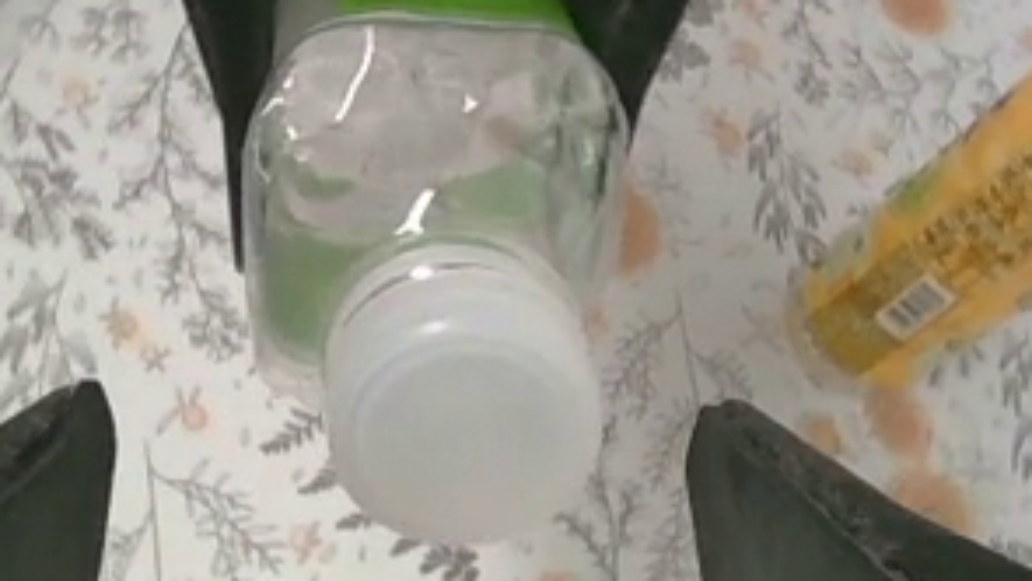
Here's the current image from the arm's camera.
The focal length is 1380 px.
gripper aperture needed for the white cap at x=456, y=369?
Around 3.2 cm
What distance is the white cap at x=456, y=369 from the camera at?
Around 15.6 cm
